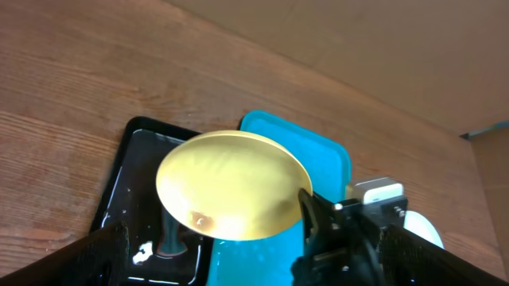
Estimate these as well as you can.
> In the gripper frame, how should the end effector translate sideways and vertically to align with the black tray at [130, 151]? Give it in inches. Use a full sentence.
The sideways and vertical offset from the gripper's axis to the black tray at [130, 151] is 8.8 in to the left and 5.6 in down.
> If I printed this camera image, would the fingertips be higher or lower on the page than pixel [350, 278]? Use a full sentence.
In the camera image, the fingertips appear higher than pixel [350, 278].
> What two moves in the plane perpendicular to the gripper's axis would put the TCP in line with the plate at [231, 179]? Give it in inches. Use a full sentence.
The sideways and vertical offset from the gripper's axis to the plate at [231, 179] is 1.1 in to the left and 4.0 in down.
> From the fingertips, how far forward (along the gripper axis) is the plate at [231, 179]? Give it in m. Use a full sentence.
For the fingertips to be even with the plate at [231, 179], the arm must advance 0.187 m.
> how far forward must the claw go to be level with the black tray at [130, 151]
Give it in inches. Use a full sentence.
The approach-axis offset between the TCP and the black tray at [130, 151] is 13.3 in.
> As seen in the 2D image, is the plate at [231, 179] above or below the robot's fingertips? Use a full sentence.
In the 2D image, the plate at [231, 179] is above the robot's fingertips.
